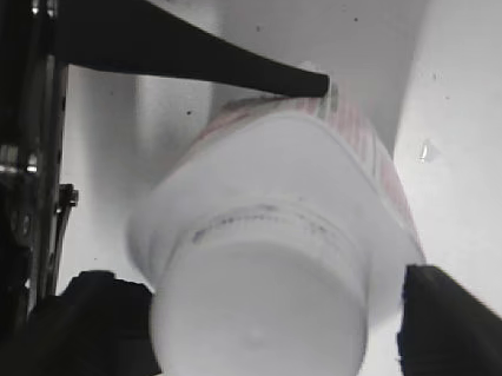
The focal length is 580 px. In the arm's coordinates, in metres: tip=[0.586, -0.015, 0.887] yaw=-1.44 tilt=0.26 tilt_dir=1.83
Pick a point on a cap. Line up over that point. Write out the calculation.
Cap: at (258, 335)
Spot straight below the gripper: (261, 310)
Gap right in the image ≈ 0.003 m
Gap up in the image ≈ 0.006 m (measured in the arm's xy plane; from this camera angle, the point appears below the landing spot)
Image right, in the arm's axes = (cos(yaw), sin(yaw)) = (cos(-1.44), sin(-1.44)) = (0.130, -0.991)
Image up, in the arm's axes = (-sin(yaw), cos(yaw)) = (0.991, 0.130)
Move = gap right × image right + gap up × image up = 0.003 × (0.130, -0.991) + 0.006 × (0.991, 0.130) = (0.006, -0.002) m
Goal = tip + move = (0.586, -0.015) + (0.006, -0.002) = (0.592, -0.017) m
Distance to move = √(0.006² + (-0.002)²) = 0.006 m
Lined up already (within 0.02 m)? 0.006 < 0.02, so yes
